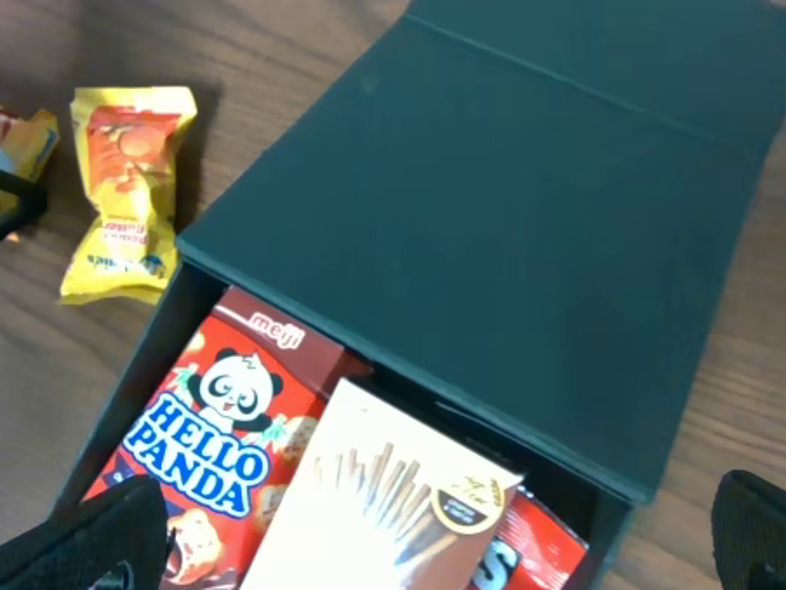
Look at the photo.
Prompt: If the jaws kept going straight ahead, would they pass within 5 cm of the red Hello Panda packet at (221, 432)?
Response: No

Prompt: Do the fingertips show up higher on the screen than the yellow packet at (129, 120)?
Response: No

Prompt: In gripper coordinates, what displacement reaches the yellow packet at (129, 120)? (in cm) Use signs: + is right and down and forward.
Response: [-16.1, -4.0, 23.7]

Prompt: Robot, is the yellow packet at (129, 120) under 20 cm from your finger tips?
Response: No

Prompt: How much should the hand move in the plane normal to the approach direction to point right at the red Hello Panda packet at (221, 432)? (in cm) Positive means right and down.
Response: [-8.2, 6.3]

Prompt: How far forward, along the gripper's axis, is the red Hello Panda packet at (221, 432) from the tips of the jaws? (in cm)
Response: 10.8

